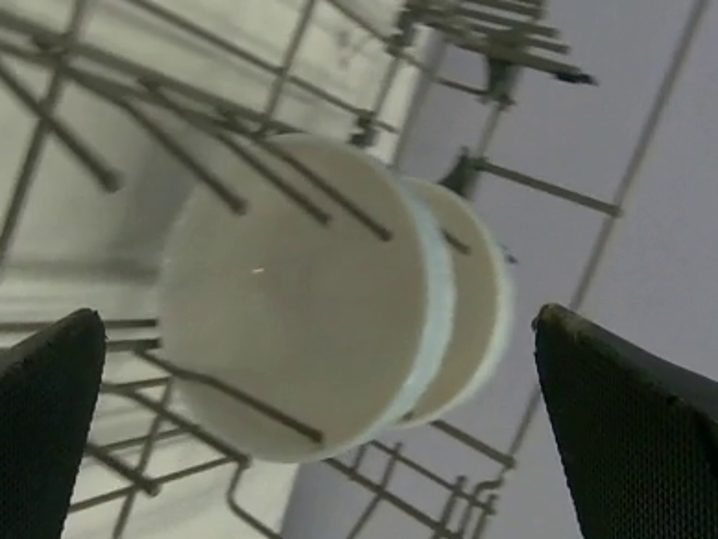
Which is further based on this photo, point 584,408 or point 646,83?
point 646,83

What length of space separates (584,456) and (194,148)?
21.1 cm

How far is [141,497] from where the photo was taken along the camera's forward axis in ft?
1.227

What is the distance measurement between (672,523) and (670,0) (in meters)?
0.433

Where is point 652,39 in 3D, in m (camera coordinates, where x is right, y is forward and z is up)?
(0.186, 0.457, 0.146)

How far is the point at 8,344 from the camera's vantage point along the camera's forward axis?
255mm

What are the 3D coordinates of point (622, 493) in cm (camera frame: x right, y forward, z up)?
(4.0, 11.3, -3.4)

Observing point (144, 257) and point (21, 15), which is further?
point (144, 257)

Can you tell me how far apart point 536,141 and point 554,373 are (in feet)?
1.246

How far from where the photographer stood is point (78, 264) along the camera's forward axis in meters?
0.273

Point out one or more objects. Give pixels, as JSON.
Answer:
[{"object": "white round bowl", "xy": [294, 299]}]

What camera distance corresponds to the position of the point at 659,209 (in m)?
0.468

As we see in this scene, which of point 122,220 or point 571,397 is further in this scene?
point 122,220

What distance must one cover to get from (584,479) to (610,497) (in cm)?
1.1

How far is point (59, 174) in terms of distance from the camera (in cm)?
24.7

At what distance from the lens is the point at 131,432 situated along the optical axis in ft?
1.124

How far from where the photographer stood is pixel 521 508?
21.00 inches

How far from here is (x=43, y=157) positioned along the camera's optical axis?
0.784ft
